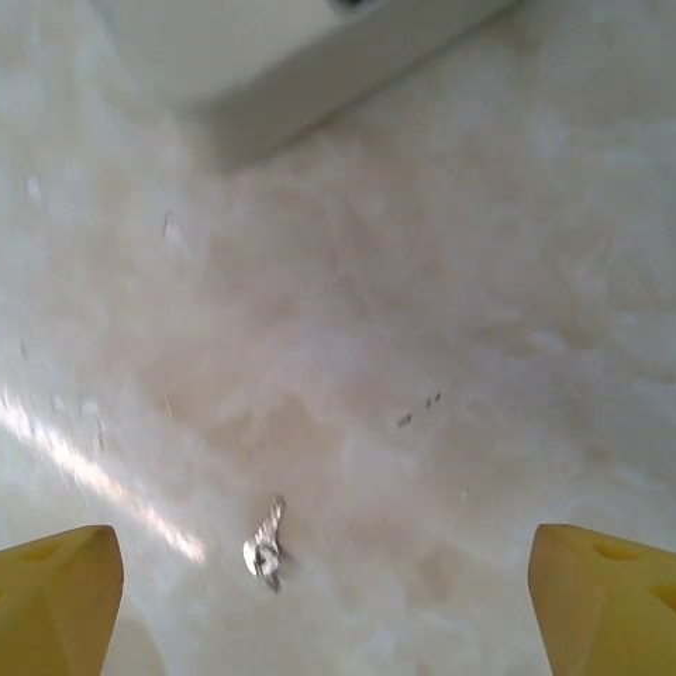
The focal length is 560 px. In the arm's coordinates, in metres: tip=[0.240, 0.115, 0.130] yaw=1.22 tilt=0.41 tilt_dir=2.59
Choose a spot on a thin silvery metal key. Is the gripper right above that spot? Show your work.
Thin silvery metal key: at (261, 549)
Going straight down, the gripper lands at: (296, 420)
Offset right in the image ≈ -0.014 m
Offset up in the image ≈ -0.052 m
Image right, in the arm's axes = (cos(yaw), sin(yaw)) = (cos(1.22), sin(1.22)) = (0.344, 0.939)
Image up, in the arm's axes = (-sin(yaw), cos(yaw)) = (-0.939, 0.344)
Move = offset right × image right + offset up × image up = -0.014 × (0.344, 0.939) + (-0.052) × (-0.939, 0.344) = (0.044, -0.031) m
Target = tip + move = (0.240, 0.115) + (0.044, -0.031) = (0.284, 0.084) m
Distance to move = √(0.044² + (-0.031)²) = 0.054 m
Lined up (within 0.02 m)? 0.054 ≥ 0.02, so no
